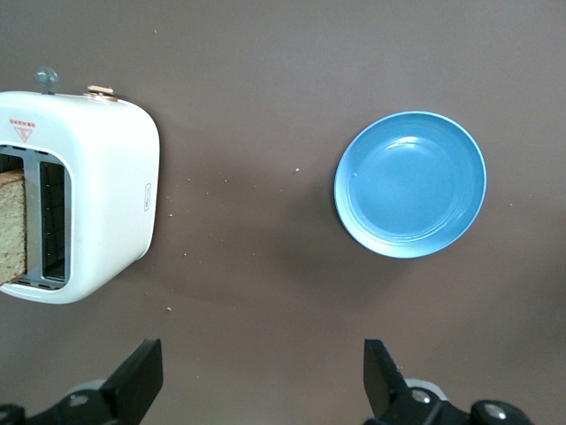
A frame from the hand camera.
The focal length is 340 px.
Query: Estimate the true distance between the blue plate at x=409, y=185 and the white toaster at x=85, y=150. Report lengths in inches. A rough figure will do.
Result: Around 15 in, point to point.
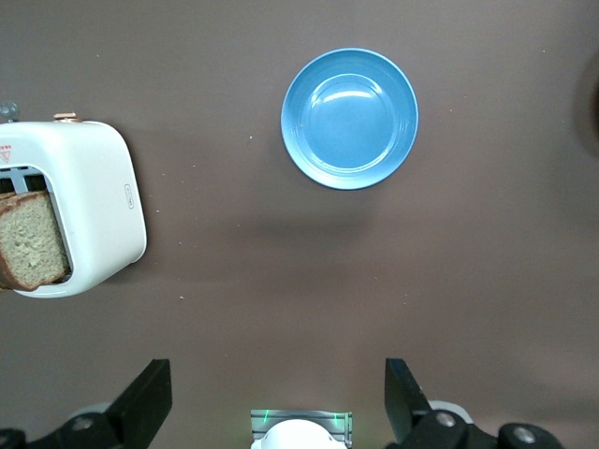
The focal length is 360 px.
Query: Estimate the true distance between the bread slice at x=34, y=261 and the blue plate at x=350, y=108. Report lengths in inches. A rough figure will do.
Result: Around 18 in, point to point.
